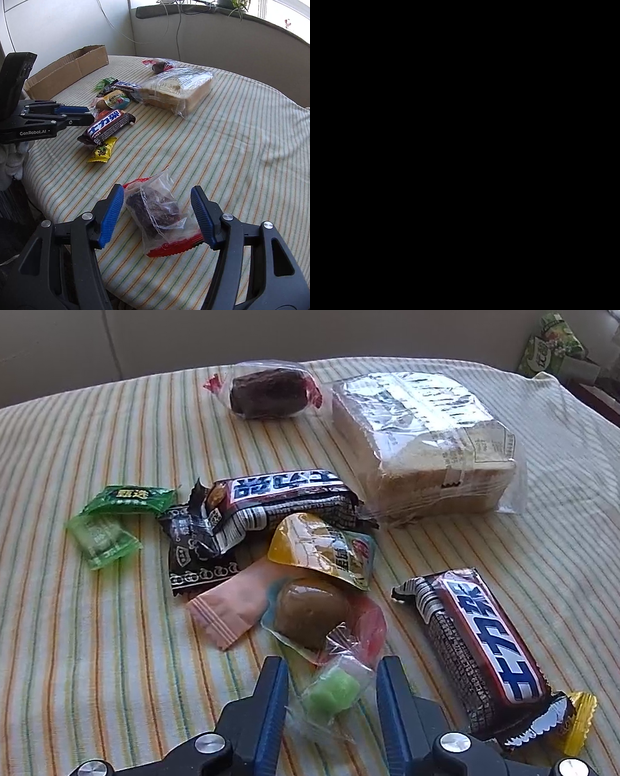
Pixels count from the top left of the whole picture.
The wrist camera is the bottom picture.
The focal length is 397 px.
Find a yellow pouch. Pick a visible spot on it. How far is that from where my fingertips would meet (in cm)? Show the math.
Where the fingertips would meet: at (331, 670), depth: about 13.1 cm
Yellow pouch: at (321, 548), depth: about 14.5 cm
Ahead = object depth - fingertip depth = 14.5 - 13.1 = 1.4 cm
Right of the fingertips: about -0.4 cm
Down from the fingertips: about -4.1 cm
Distance = sqrt(ahead^2 + right^2 + down^2) = sqrt(1.4^2 + (-0.4)^2 + (-4.1)^2) = 4.4 cm
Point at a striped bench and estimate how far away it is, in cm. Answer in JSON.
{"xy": [19, 654], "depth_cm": 11.1}
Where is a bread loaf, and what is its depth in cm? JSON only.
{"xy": [424, 448], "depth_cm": 16.8}
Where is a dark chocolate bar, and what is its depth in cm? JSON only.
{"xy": [269, 500], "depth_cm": 15.6}
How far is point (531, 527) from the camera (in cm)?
20.2
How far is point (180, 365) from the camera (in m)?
0.546
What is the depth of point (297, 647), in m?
0.131
